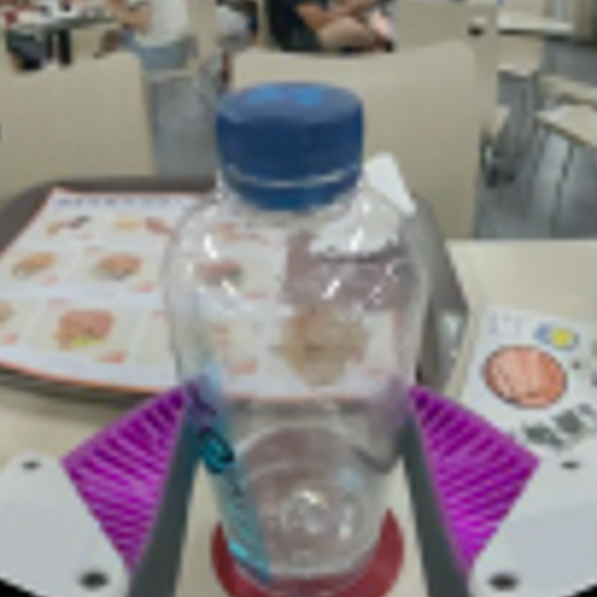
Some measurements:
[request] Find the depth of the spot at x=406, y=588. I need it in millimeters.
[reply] It's 206 mm away.
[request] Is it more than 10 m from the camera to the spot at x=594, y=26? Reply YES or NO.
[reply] NO.
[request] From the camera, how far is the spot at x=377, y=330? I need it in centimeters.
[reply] It's roughly 9.1 cm from the lens.
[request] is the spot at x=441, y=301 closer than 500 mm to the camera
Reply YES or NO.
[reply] YES.
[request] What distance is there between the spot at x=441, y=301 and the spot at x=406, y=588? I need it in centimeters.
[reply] Estimated: 18.9 cm.
